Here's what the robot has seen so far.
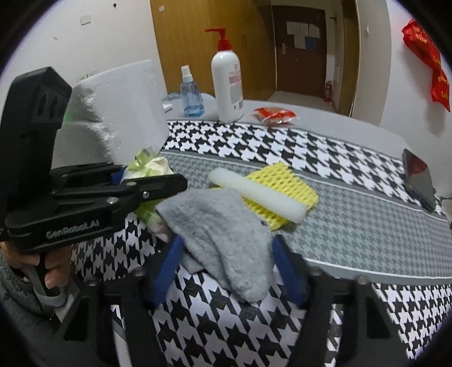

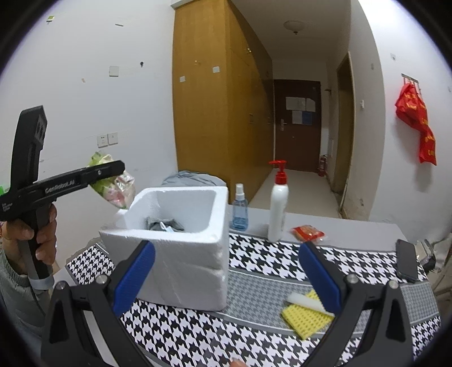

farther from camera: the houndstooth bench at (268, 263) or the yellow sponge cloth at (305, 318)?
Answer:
The houndstooth bench.
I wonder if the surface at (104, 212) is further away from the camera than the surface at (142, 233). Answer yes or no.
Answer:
Yes.
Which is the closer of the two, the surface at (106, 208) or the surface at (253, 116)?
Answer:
The surface at (106, 208).
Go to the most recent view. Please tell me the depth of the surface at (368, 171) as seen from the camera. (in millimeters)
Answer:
1139 millimetres.
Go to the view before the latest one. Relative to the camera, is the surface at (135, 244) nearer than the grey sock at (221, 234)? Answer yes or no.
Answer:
No.
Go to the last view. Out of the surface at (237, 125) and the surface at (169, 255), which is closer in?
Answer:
The surface at (169, 255).
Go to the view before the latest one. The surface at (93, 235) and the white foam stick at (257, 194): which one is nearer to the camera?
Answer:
The surface at (93, 235).
